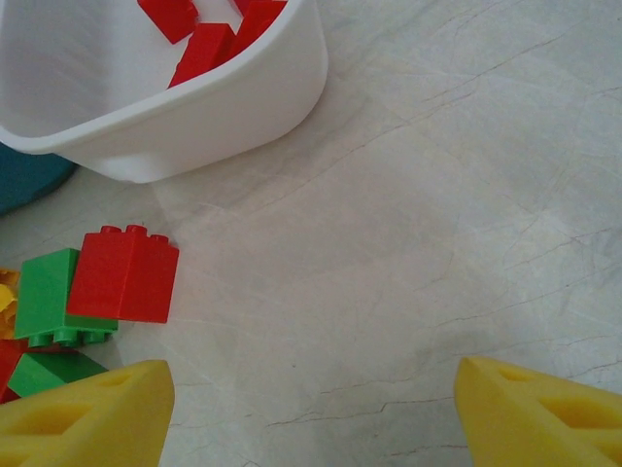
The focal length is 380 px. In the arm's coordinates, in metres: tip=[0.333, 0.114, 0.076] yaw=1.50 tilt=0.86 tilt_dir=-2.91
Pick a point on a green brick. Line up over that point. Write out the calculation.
Green brick: pixel (44, 321)
Going straight down, the gripper lands at: (365, 376)
Error right in the image ≈ -0.141 m
Error up in the image ≈ 0.023 m
Image right, in the arm's axes = (cos(yaw), sin(yaw)) = (cos(1.50), sin(1.50)) = (0.071, 0.997)
Image up, in the arm's axes = (-sin(yaw), cos(yaw)) = (-0.997, 0.071)
Move = error right · image right + error up · image up = -0.141 · (0.071, 0.997) + 0.023 · (-0.997, 0.071) = (-0.033, -0.139) m
New position = tip + move = (0.333, 0.114) + (-0.033, -0.139) = (0.300, -0.025) m
Distance to move = √((-0.033)² + (-0.139)²) = 0.143 m
Lined up before moving (within 0.02 m)? 0.143 ≥ 0.02, so no
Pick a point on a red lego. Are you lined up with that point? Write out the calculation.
Red lego: pixel (123, 277)
Going straight down, the gripper lands at: (365, 376)
Error right in the image ≈ -0.097 m
Error up in the image ≈ 0.040 m
Image right, in the arm's axes = (cos(yaw), sin(yaw)) = (cos(1.50), sin(1.50)) = (0.071, 0.997)
Image up, in the arm's axes = (-sin(yaw), cos(yaw)) = (-0.997, 0.071)
Move = error right · image right + error up · image up = -0.097 · (0.071, 0.997) + 0.040 · (-0.997, 0.071) = (-0.047, -0.094) m
New position = tip + move = (0.333, 0.114) + (-0.047, -0.094) = (0.286, 0.020) m
Distance to move = √((-0.047)² + (-0.094)²) = 0.105 m
Lined up (within 0.02 m)? 0.105 ≥ 0.02, so no
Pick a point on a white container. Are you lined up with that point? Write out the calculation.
White container: pixel (87, 65)
Going straight down, the gripper lands at: (365, 376)
Error right in the image ≈ -0.158 m
Error up in the image ≈ 0.181 m
Image right, in the arm's axes = (cos(yaw), sin(yaw)) = (cos(1.50), sin(1.50)) = (0.071, 0.997)
Image up, in the arm's axes = (-sin(yaw), cos(yaw)) = (-0.997, 0.071)
Move = error right · image right + error up · image up = -0.158 · (0.071, 0.997) + 0.181 · (-0.997, 0.071) = (-0.192, -0.145) m
New position = tip + move = (0.333, 0.114) + (-0.192, -0.145) = (0.141, -0.031) m
Distance to move = √((-0.192)² + (-0.145)²) = 0.241 m
Lined up (within 0.02 m)? 0.241 ≥ 0.02, so no
